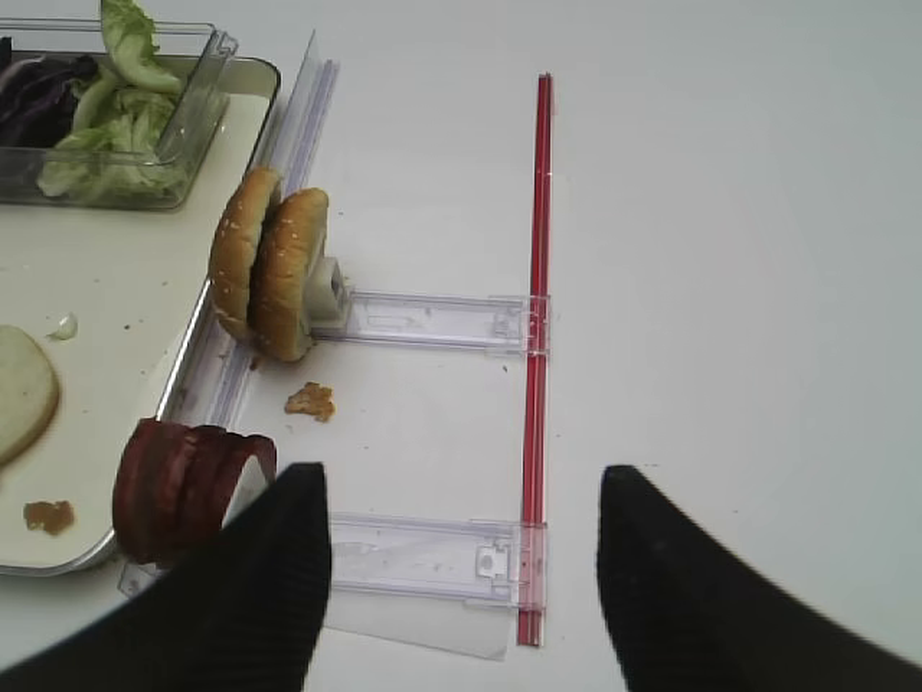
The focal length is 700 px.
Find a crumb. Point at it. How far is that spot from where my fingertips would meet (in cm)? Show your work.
Where the fingertips would meet: at (464, 519), depth ≈ 11.9 cm
Crumb: at (310, 398), depth ≈ 37.5 cm
Ahead = object depth − fingertip depth = 37.5 − 11.9 = 25.6 cm
Right of the fingertips ≈ -8.2 cm
Down from the fingertips ≈ 0.7 cm
Distance = √(ahead² + right² + down²) = √(25.6² + (-8.2)² + 0.7²) = 26.9 cm
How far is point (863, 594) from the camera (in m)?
0.316
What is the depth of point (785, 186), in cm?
46.0
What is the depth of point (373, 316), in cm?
40.5
